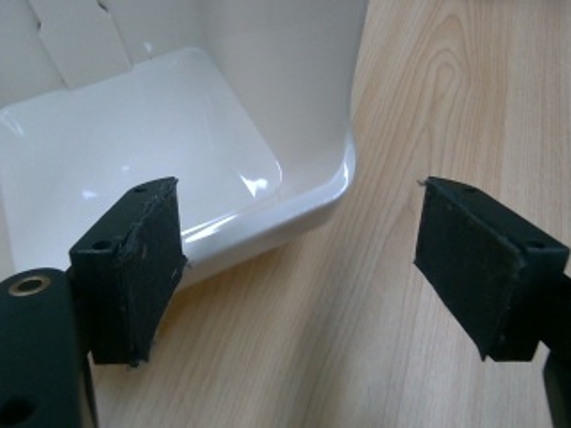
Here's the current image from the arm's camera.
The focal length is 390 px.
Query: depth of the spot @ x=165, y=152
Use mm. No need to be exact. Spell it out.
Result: one hundred ninety-five millimetres
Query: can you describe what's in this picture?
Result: two dark gripper fingers are held apart over a light wood-grain surface, with a shiny white plastic container or cover on the left.
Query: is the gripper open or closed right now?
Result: it's open
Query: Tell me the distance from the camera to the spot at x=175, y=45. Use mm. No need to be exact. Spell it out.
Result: two hundred twenty-nine millimetres
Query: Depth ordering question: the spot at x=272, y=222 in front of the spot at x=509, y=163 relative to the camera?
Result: yes
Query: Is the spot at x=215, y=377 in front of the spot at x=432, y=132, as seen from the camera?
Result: yes
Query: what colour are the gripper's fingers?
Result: the gripper's fingers are black.
